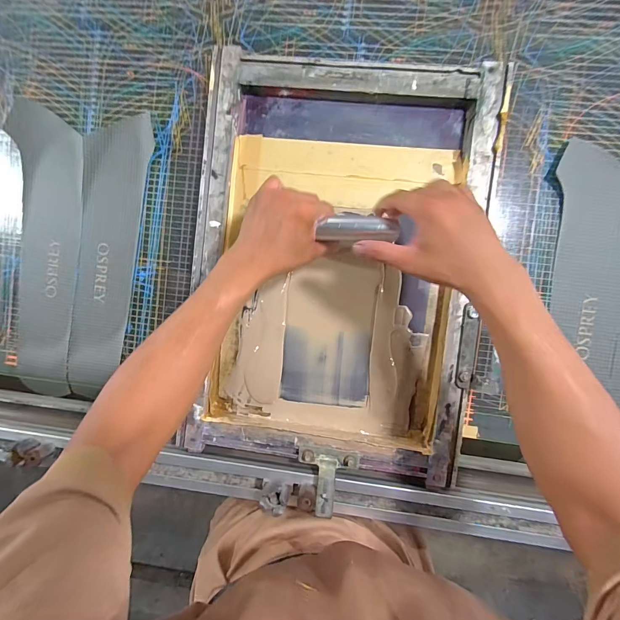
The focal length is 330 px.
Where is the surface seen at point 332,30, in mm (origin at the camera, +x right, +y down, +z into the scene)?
(32, -396, 470)

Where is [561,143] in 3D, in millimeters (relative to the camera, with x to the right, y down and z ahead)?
(338, -224, 445)

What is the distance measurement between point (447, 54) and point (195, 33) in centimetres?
36.4

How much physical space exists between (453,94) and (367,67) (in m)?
0.12

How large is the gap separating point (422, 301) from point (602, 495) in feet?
0.92

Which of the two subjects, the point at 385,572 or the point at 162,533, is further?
the point at 162,533

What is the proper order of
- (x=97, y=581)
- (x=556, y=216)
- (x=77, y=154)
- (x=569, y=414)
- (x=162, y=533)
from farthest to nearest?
1. (x=162, y=533)
2. (x=77, y=154)
3. (x=556, y=216)
4. (x=569, y=414)
5. (x=97, y=581)

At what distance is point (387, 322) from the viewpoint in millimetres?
480

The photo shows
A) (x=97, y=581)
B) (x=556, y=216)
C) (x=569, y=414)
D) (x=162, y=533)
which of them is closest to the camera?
(x=97, y=581)

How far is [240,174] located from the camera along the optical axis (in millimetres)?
489

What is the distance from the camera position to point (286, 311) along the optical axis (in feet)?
1.60

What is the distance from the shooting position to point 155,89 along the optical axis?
0.50 metres

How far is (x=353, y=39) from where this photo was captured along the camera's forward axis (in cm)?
46.9

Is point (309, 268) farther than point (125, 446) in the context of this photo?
Yes

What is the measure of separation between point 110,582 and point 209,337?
0.615 feet

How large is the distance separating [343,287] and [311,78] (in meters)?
0.29

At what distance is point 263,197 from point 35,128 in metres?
0.44

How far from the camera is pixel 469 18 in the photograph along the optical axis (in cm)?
45.1

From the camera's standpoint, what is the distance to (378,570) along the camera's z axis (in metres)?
0.28

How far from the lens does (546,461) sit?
0.917 ft

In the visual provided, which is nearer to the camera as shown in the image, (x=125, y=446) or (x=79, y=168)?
(x=125, y=446)

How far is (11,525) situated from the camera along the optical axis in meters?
0.20

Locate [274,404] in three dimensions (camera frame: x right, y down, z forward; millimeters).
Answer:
(-54, 142, 500)
